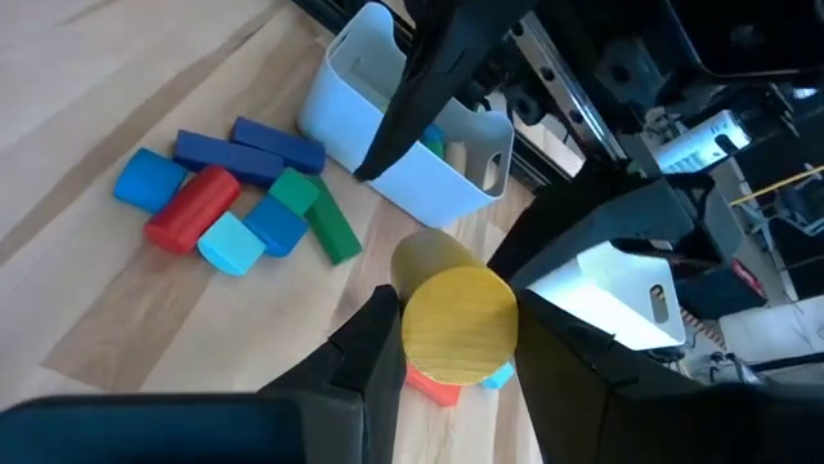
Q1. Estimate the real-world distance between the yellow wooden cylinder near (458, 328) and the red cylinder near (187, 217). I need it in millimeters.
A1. 230 millimeters

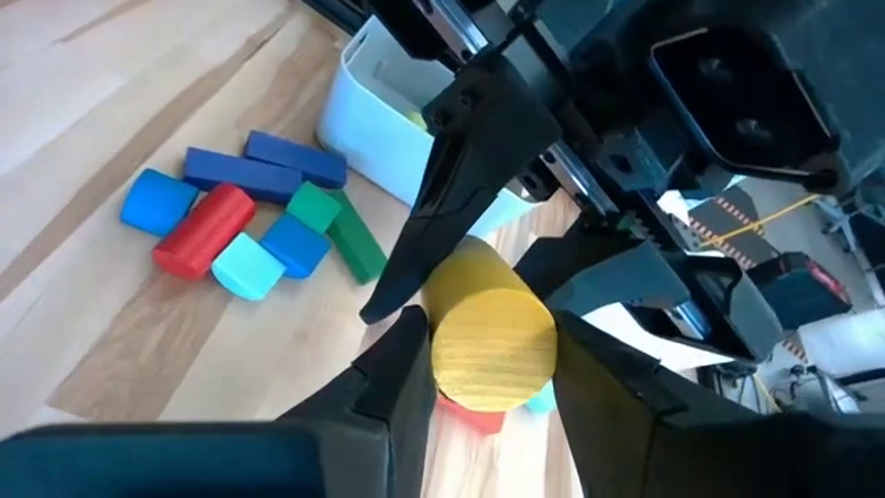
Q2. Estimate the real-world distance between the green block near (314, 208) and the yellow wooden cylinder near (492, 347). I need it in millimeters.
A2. 242 millimeters

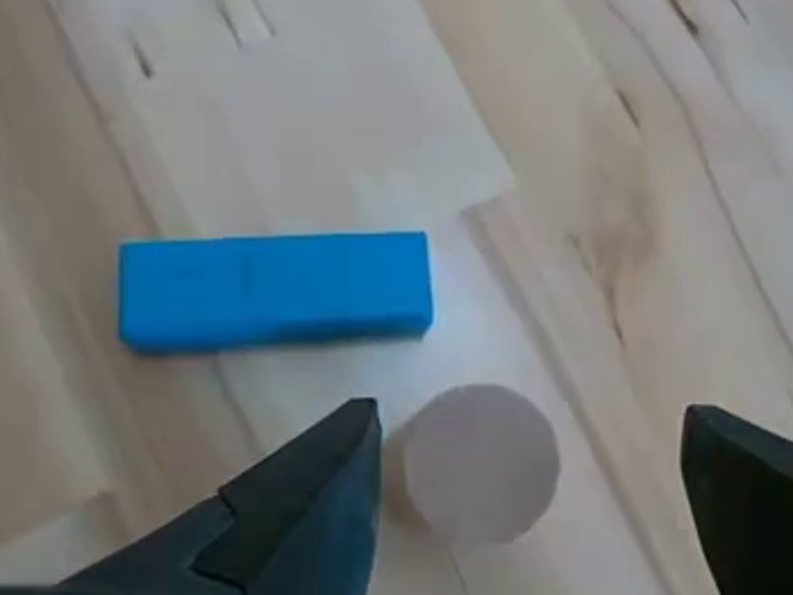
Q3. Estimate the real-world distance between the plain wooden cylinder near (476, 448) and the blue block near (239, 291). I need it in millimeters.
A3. 79 millimeters

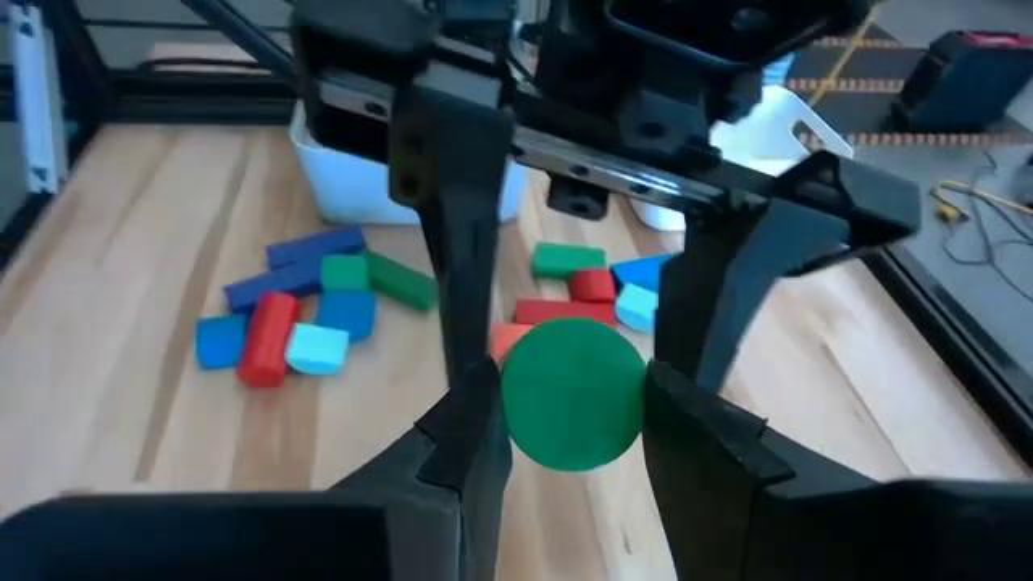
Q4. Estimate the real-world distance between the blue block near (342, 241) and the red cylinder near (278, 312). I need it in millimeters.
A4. 92 millimeters

